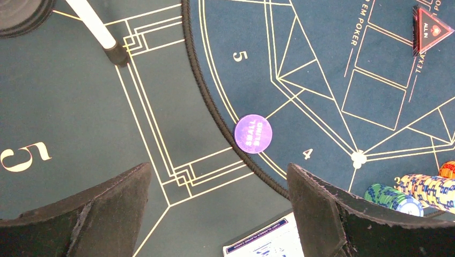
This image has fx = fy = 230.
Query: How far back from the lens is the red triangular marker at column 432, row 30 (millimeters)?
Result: 320 mm.
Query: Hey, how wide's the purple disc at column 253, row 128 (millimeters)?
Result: 46 mm.
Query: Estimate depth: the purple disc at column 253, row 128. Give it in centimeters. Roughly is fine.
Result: 28 cm.
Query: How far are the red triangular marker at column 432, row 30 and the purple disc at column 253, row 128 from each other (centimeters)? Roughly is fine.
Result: 29 cm.
